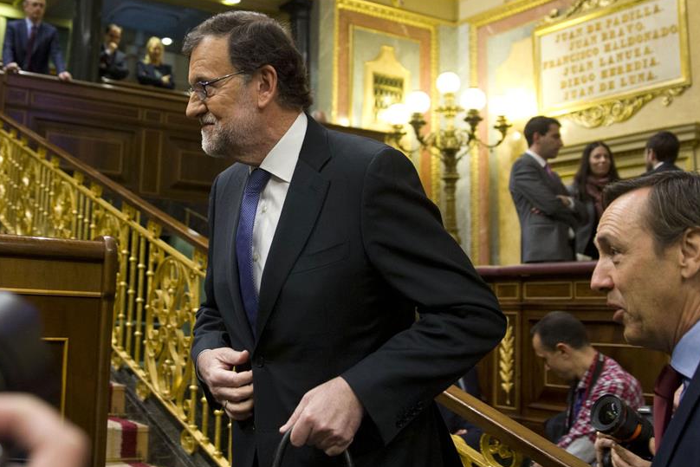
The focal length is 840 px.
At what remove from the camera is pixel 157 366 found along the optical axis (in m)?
3.89

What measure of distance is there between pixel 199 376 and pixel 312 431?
0.39 meters

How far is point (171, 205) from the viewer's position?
816 centimetres

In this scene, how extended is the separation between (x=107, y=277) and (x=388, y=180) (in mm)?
1076

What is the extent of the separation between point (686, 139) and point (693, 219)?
7.39m

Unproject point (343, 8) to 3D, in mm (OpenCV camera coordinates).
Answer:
(-81, -2716, 10142)

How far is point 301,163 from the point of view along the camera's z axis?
1482 mm

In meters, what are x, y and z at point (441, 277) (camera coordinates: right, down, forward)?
(0.15, 0.07, 1.37)

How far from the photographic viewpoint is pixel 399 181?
142cm

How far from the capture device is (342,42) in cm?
1007

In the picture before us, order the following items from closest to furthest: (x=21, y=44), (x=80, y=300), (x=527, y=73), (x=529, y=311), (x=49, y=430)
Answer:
(x=49, y=430)
(x=80, y=300)
(x=529, y=311)
(x=21, y=44)
(x=527, y=73)

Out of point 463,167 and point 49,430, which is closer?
point 49,430

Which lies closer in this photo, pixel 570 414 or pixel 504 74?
pixel 570 414

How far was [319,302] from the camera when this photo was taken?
1.38 m

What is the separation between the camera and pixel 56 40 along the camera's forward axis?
7877mm

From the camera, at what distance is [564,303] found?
4.98 metres

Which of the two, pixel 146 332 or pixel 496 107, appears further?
pixel 496 107

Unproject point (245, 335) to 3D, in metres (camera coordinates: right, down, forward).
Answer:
(-0.18, 0.18, 1.45)

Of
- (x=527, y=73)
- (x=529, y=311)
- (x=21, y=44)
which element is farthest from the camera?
(x=527, y=73)

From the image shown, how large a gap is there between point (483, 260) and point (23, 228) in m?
5.67

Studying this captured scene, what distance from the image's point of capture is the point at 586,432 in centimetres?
315

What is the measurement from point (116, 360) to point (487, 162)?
6.74 meters

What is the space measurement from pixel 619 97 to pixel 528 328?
455 cm
